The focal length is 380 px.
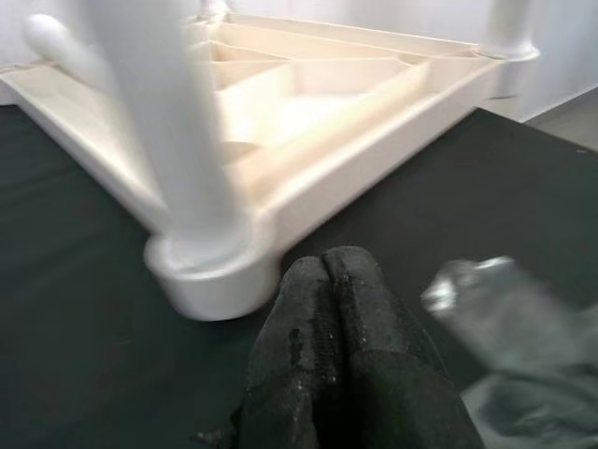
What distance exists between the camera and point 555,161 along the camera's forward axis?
0.28 meters

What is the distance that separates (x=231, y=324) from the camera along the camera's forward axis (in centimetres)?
18.5

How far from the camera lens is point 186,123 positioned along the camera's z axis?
5.19 inches

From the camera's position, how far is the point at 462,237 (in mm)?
220

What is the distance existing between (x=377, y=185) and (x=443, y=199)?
0.142 feet

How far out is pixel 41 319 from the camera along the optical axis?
199 millimetres

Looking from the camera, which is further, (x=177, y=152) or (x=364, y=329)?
(x=177, y=152)

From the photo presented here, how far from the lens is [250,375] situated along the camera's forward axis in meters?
0.07

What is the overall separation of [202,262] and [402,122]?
16.9 cm

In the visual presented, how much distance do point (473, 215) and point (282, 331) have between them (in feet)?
0.66

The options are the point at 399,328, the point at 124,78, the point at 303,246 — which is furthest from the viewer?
the point at 303,246

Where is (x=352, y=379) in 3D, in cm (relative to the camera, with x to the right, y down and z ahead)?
(0.8, 2.5, 6.1)

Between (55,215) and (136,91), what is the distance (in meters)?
0.19

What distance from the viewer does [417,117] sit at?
268 mm

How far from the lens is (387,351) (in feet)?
0.20

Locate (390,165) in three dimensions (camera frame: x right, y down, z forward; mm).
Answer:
(61, -41, 267)

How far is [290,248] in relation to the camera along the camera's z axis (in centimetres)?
21.8

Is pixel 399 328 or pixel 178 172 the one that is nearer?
pixel 399 328

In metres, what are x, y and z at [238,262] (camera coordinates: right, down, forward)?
(-0.028, 0.017, 0.167)

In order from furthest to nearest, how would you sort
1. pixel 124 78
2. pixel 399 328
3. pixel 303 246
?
1. pixel 303 246
2. pixel 124 78
3. pixel 399 328

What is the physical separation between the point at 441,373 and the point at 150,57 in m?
0.12

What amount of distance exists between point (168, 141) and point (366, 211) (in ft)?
0.46

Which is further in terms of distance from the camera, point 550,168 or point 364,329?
point 550,168
